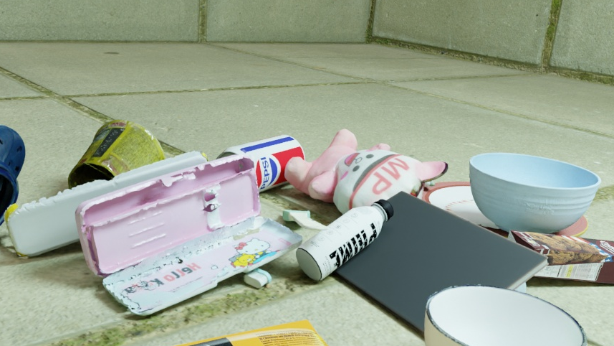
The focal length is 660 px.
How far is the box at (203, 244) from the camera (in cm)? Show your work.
Endpoints: (108, 291), (296, 233)
Physical span ≈ 19.1 cm
Span in the image = √((296 - 108)² + (291 - 233)²) = 197 px
Depth = focal length × physical span / span in the image = 660 × 19.1 / 197 = 64.0 cm
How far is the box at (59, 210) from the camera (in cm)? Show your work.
Endpoints: (4, 221), (206, 160)
Physical span ≈ 22.2 cm
Span in the image = √((206 - 4)² + (221 - 160)²) = 211 px
Depth = focal length × physical span / span in the image = 660 × 22.2 / 211 = 69.4 cm
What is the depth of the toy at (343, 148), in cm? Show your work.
Endpoints: (285, 175), (447, 164)
Physical span ≈ 21.2 cm
Span in the image = √((447 - 285)² + (175 - 164)²) = 162 px
Depth = focal length × physical span / span in the image = 660 × 21.2 / 162 = 86.4 cm
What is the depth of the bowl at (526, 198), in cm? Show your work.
Endpoints: (469, 174), (600, 183)
Physical span ≈ 15.8 cm
Span in the image = √((600 - 469)² + (183 - 174)²) = 131 px
Depth = focal length × physical span / span in the image = 660 × 15.8 / 131 = 79.6 cm
